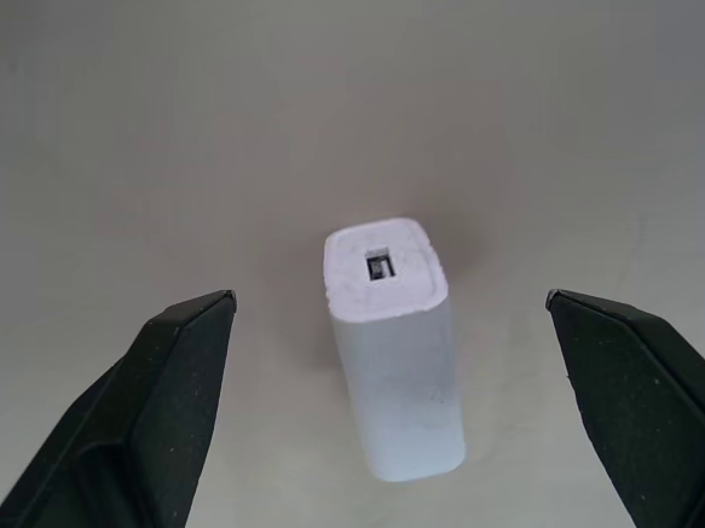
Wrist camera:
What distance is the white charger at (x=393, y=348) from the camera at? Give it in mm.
Around 95 mm.
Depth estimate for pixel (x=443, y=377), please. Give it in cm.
It's roughly 9.9 cm from the lens.
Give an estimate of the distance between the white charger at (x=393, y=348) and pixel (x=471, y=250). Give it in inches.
My estimate is 1.6 in.
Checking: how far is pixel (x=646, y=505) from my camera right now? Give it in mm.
The camera is 72 mm from pixel (x=646, y=505).
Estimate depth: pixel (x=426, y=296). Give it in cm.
It's about 9.2 cm away.
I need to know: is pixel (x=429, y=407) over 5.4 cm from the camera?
Yep.
